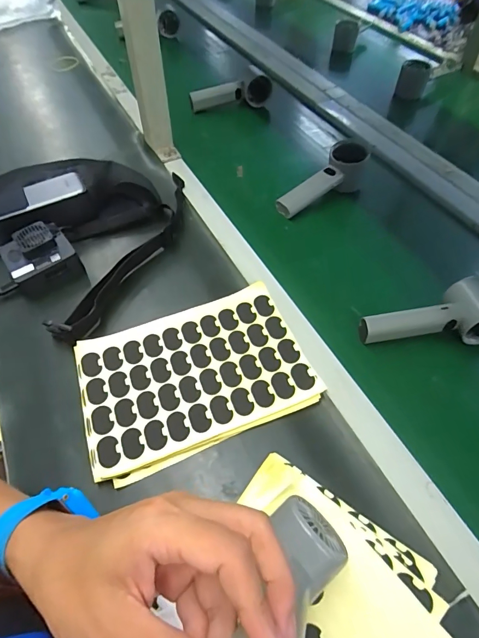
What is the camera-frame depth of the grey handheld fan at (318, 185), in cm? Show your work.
Edge pixels: (288, 219), (364, 145)
True size across the view ≈ 15.4 cm
Size in the image = √((364 − 288)² + (219 − 145)²) = 106 px
Focal length ≈ 380 px
Depth = focal length × true size ÷ size in the image = 380 × 15.4 ÷ 106 = 55.2 cm
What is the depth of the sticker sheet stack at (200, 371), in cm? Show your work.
Edge pixels: (90, 470), (320, 377)
True size across the view ≈ 25.8 cm
Size in the image = √((320 − 90)² + (470 − 377)²) = 248 px
Depth = focal length × true size ÷ size in the image = 380 × 25.8 ÷ 248 = 39.5 cm
